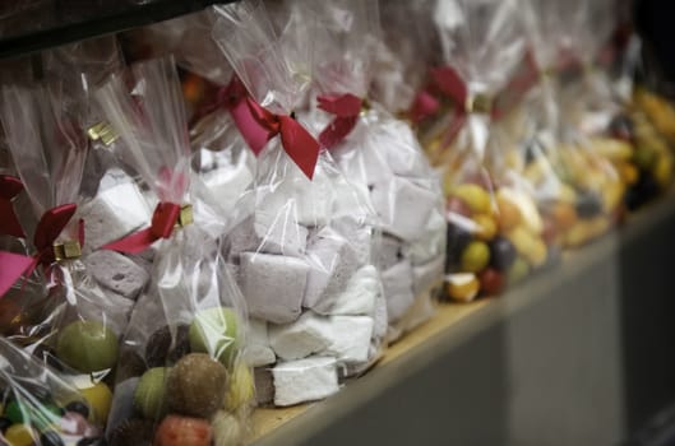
Along the viewing direction, how far away is point x=123, y=97? Measure in metres.
0.815
how far away is the white powdered sweet at x=273, y=286 from the cube-shaped candy at x=328, y=268
Measure in metres.
0.032
How far away does the wrapped candy bag at x=101, y=163 sit from the point where this was shot? Measure in metres.
0.823
Find the real distance, not the image one, between point x=84, y=175 and the wrapped candy bag at x=101, y=163. Measure in metres.
0.011
How far from the camera would you say the cube-shaped candy at x=328, y=268 is? Measure in metres.
0.802
